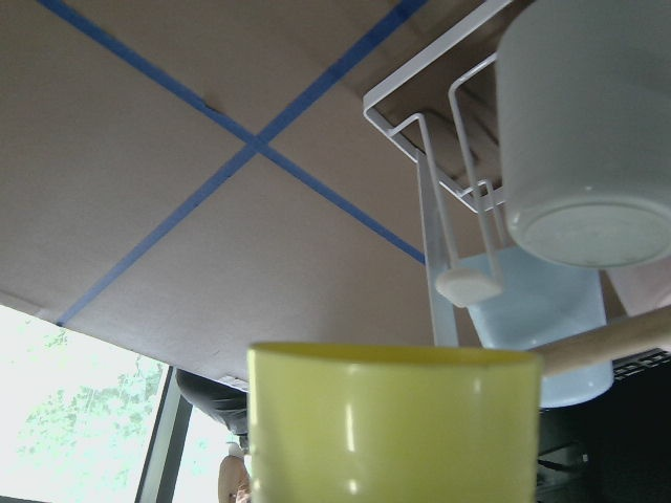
Depth to the surface at (474, 20), please. Answer in a sentence.
=> From the lens, the surface at (474, 20) is about 25.9 centimeters away.
What's the spatial distance between the surface at (259, 179) and the surface at (593, 292)? Answer in a sentence.
=> The surface at (259, 179) and the surface at (593, 292) are 23.7 centimeters apart.
Which has the lower depth value, the surface at (381, 332) or the surface at (142, 220)? Answer in a sentence.
=> Between the surface at (381, 332) and the surface at (142, 220), the one that comes first in depth is the surface at (142, 220).
what depth is the surface at (259, 179) at
Answer in a sentence.
=> Seen from the camera, the surface at (259, 179) lies at a depth of 36.7 centimeters.
Could you check which is nearer to the camera, the surface at (278, 386) or the surface at (593, 292)? Answer in a sentence.
=> Between the surface at (278, 386) and the surface at (593, 292), the one closer to the camera is the surface at (278, 386).
From the surface at (239, 101), how far is the surface at (142, 220)? Answer in a sentence.
=> A string stretched from the surface at (239, 101) to the surface at (142, 220) would measure 16.0 centimeters.
how far away is the surface at (278, 386) from the surface at (381, 332)
Answer in a sentence.
=> The surface at (381, 332) and the surface at (278, 386) sit about 44.5 centimeters from each other.
depth of the surface at (239, 101)
Answer in a sentence.
=> Looking through the camera, the surface at (239, 101) is about 31.1 centimeters away.
